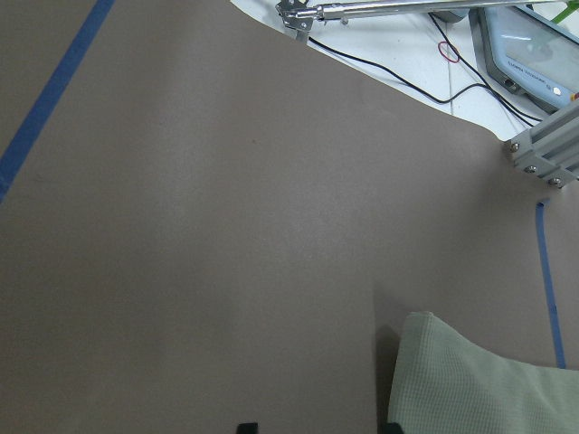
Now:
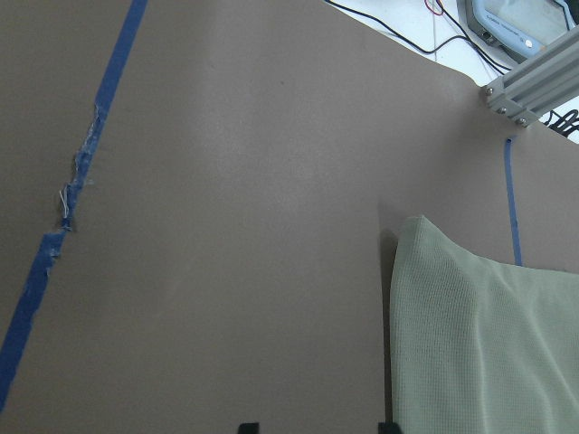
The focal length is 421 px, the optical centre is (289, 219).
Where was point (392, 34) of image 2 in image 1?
[400, 83]
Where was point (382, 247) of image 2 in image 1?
[377, 352]
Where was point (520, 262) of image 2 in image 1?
[563, 361]
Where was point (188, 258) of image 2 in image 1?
[96, 383]
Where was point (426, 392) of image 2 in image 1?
out of view
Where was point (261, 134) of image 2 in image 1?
[221, 206]
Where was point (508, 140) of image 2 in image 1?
[540, 204]
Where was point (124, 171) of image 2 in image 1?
[20, 262]
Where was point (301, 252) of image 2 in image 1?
[263, 366]
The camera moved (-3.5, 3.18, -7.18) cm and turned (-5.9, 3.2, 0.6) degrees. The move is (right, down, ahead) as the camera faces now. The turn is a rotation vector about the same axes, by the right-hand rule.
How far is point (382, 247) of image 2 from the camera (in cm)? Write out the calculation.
In image 1: (377, 352)
Lens distortion: small
Corrected for the turn = (377, 352) rotated by (5.9, -3.2, -0.6) degrees = (352, 304)
Disparity in y = 304 − 247 = 57 px
Pixels from centre = 304 − 219 = 85 px
Depth = (focal length × move down − pixels from centre × move ahead) ÷ disparity = (421 × 3.18 − 85 × (-7.18)) ÷ 57 = (1338.78 − (-610.3)) ÷ 57 = 1949.08 ÷ 57 = 34.2 cm
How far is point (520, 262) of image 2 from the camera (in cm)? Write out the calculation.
In image 1: (563, 361)
Lens distortion: small
Corrected for the turn = (563, 361) rotated by (5.9, -3.2, -0.6) degrees = (525, 308)
Disparity in y = 308 − 262 = 46 px
Pixels from centre = 308 − 219 = 89 px
Depth = (focal length × move down − pixels from centre × move ahead) ÷ disparity = (421 × 3.18 − 89 × (-7.18)) ÷ 46 = (1338.78 − (-639.02)) ÷ 46 = 1977.8 ÷ 46 = 43.0 cm
